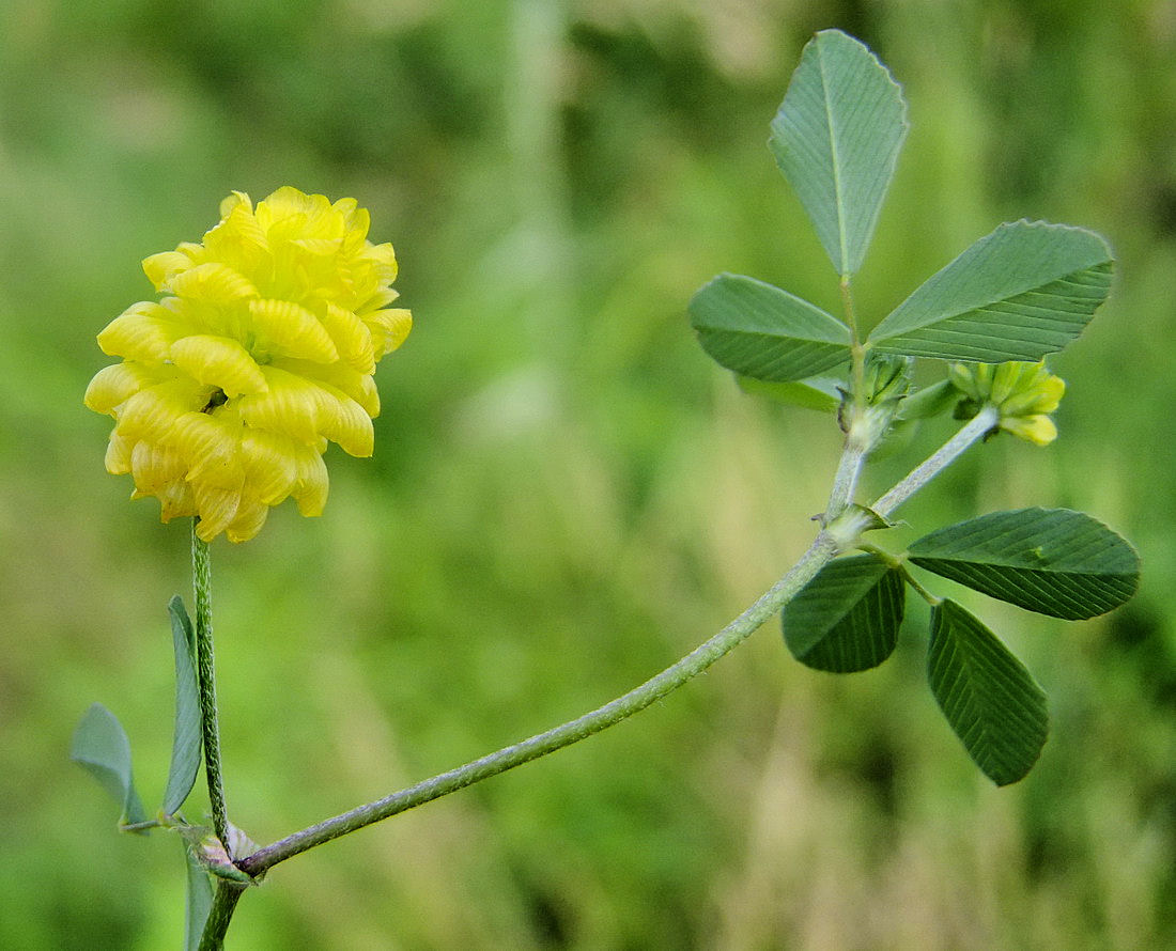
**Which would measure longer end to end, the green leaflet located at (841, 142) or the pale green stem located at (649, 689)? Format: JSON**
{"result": "pale green stem"}

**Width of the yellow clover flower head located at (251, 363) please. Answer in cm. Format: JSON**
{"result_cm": 1.0}

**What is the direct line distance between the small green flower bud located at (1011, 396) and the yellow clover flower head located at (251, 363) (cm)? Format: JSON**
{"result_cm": 3.2}

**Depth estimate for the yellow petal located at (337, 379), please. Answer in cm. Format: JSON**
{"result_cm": 6.3}

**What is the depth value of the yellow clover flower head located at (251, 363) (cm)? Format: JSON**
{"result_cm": 6.1}

